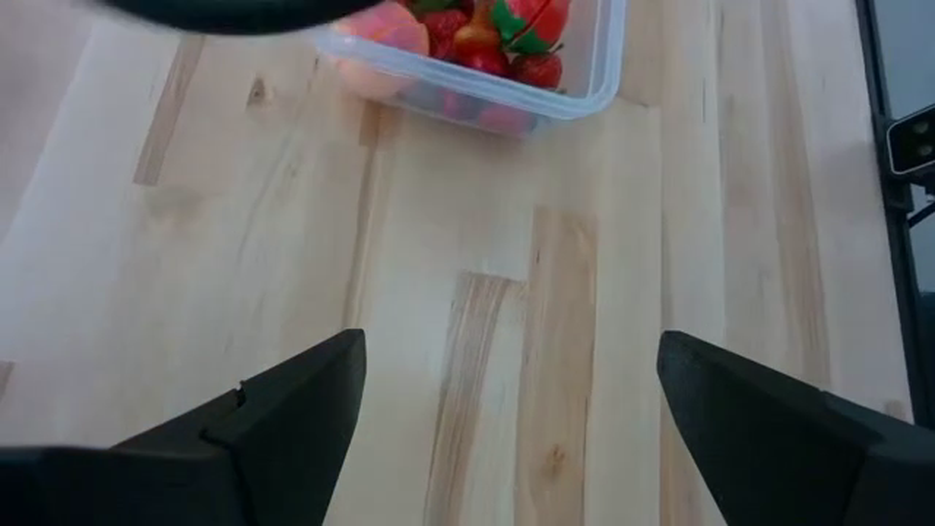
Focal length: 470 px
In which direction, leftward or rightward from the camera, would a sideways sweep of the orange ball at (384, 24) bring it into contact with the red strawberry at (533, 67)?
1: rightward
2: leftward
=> 1
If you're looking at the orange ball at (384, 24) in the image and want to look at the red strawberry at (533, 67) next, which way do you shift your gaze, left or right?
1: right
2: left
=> 1
